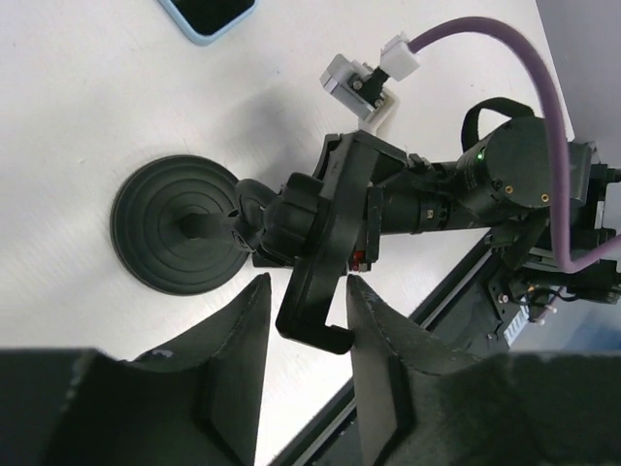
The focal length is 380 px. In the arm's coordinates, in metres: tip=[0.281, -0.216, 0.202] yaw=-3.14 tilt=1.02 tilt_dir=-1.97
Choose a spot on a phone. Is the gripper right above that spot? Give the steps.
Phone: at (204, 19)
Going straight down, the gripper lands at: (190, 263)
Gap right in the image ≈ 0.007 m
Gap up in the image ≈ 0.197 m
Image right, in the arm's axes = (cos(yaw), sin(yaw)) = (cos(-3.14), sin(-3.14)) = (-1.000, -0.002)
Image up, in the arm's axes = (-sin(yaw), cos(yaw)) = (0.002, -1.000)
Move = gap right · image right + gap up · image up = 0.007 · (-1.000, -0.002) + 0.197 · (0.002, -1.000) = (-0.007, -0.197) m
Target = tip + move = (0.281, -0.216) + (-0.007, -0.197) = (0.274, -0.413) m
Distance to move = √((-0.007)² + (-0.197)²) = 0.197 m
Lined up (within 0.02 m)? 0.197 ≥ 0.02, so no
